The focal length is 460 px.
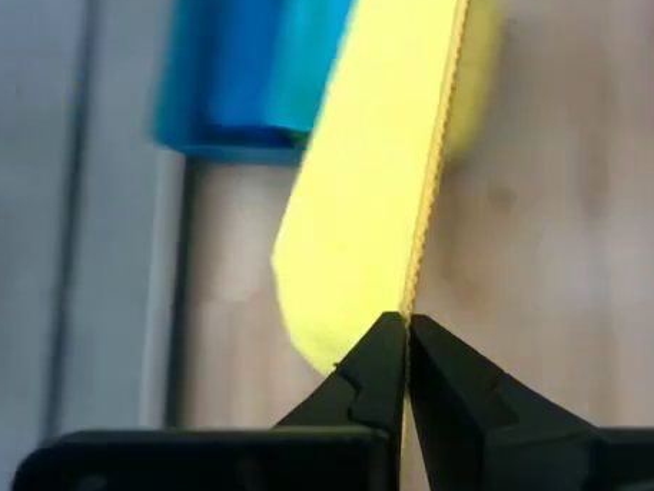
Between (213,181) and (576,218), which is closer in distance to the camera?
(576,218)

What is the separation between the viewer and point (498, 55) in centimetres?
37.7

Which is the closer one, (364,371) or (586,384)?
(364,371)

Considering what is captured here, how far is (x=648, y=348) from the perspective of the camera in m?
0.31

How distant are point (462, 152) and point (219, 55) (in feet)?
0.76

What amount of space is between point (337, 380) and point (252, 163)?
381mm

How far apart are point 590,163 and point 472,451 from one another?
34.5 cm

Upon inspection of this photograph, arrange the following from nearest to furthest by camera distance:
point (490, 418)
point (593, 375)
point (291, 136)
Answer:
1. point (490, 418)
2. point (593, 375)
3. point (291, 136)

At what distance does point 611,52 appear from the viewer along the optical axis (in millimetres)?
345

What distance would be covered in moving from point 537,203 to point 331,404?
13.08 inches

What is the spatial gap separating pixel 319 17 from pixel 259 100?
85 mm

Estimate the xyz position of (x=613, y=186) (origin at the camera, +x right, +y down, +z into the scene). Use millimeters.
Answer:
(215, -44, 330)

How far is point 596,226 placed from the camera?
0.33 m

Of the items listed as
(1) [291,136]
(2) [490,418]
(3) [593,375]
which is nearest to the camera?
(2) [490,418]

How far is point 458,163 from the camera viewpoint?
37.5 cm

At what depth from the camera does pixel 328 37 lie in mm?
377

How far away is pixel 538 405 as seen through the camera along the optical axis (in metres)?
0.06

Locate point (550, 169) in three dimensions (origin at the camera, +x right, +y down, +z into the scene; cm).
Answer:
(17.4, -5.9, 34.9)

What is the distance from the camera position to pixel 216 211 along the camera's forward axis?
447mm

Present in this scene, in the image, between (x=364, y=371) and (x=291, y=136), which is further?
(x=291, y=136)

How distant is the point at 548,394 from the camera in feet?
1.07

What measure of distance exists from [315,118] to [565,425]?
0.34 meters

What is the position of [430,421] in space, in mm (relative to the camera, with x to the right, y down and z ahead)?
(18, 31, 80)
